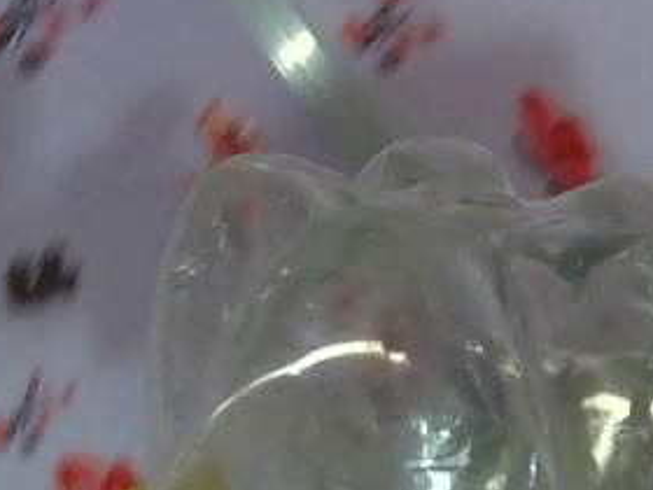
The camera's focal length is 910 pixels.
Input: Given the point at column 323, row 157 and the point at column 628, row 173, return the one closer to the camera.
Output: The point at column 628, row 173
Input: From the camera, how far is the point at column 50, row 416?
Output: About 74.2 centimetres
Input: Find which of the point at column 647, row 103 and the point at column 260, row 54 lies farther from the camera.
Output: The point at column 260, row 54
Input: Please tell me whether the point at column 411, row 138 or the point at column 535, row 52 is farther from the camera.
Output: The point at column 411, row 138
